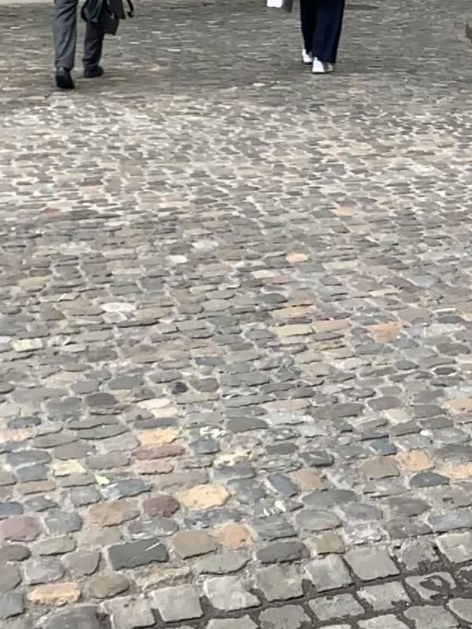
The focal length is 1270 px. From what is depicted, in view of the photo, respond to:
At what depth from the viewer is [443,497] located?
2.95 meters

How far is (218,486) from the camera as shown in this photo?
9.78 ft

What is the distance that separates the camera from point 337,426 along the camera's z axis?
330 centimetres

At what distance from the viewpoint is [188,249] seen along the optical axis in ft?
15.8

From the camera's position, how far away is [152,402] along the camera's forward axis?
135 inches

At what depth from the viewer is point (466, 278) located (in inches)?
176

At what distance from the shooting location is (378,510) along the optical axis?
2.89 metres
